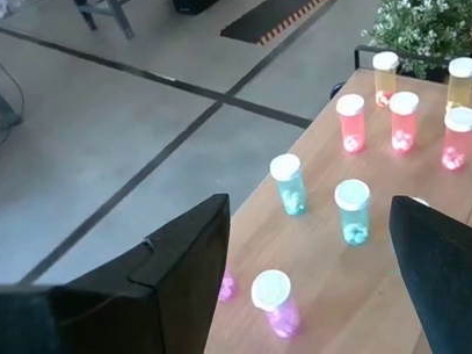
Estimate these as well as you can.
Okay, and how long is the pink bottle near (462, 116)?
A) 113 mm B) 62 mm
B)
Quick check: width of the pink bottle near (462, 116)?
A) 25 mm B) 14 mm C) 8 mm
A)
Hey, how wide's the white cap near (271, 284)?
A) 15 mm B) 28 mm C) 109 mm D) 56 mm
B)
